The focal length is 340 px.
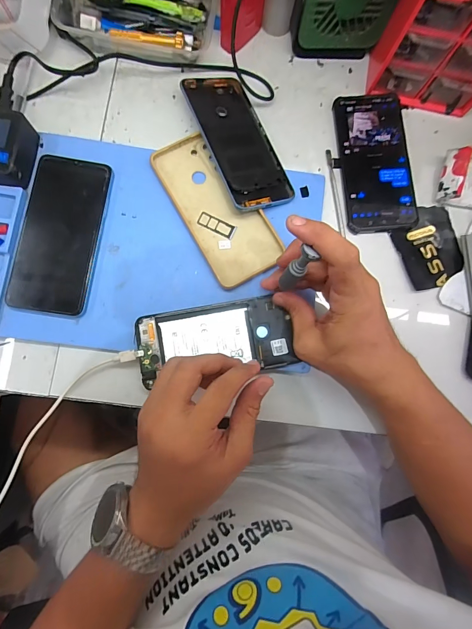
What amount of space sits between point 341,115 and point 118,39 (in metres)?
0.262

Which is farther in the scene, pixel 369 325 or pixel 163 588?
pixel 163 588

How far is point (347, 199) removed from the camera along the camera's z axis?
38.4 cm

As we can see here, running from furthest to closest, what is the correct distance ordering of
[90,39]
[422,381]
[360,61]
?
[360,61] → [90,39] → [422,381]

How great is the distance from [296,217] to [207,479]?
200mm

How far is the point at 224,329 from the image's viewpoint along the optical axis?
338 millimetres

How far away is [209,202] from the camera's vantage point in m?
0.368

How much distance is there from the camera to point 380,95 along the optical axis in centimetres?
40.3

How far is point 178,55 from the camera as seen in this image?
1.257 feet

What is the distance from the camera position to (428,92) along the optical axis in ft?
1.315

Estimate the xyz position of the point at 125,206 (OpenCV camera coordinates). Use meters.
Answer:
(-0.117, -0.115, 0.361)

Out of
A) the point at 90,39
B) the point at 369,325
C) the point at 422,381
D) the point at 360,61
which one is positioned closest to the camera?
the point at 369,325

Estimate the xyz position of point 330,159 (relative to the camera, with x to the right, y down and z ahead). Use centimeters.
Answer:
(11.0, -18.1, 39.6)

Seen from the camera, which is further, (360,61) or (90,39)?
(360,61)

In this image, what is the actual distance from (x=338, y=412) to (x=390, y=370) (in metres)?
0.088

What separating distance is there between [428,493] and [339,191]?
1.054ft

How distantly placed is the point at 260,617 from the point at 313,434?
262mm

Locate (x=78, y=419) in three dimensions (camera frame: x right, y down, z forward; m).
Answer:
(-0.254, 0.169, 0.548)

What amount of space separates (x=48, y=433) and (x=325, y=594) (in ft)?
1.491

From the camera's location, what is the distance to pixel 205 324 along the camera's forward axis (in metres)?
0.338

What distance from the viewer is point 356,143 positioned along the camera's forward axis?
1.291 ft

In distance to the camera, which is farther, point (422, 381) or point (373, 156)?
point (373, 156)

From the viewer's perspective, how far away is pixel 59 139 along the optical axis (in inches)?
14.57
